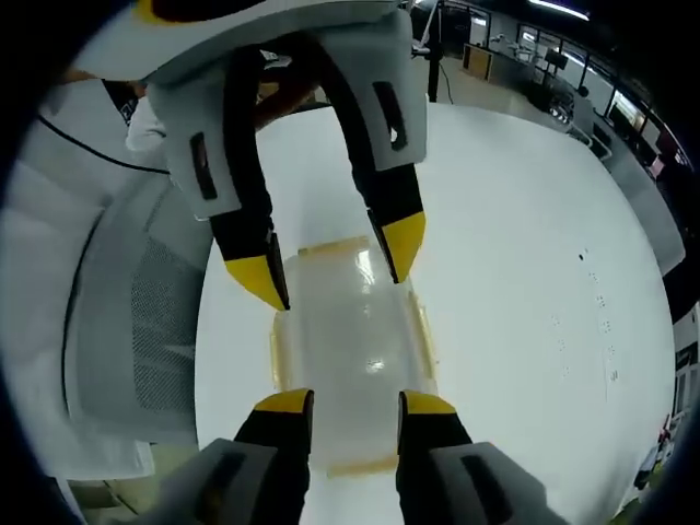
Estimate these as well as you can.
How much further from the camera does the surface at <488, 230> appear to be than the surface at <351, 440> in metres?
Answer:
about 0.084 meters
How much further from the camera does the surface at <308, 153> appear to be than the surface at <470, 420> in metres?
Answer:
about 0.192 meters
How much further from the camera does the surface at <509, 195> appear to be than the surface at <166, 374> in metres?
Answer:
about 0.073 meters
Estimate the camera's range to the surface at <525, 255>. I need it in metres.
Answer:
about 0.249 meters
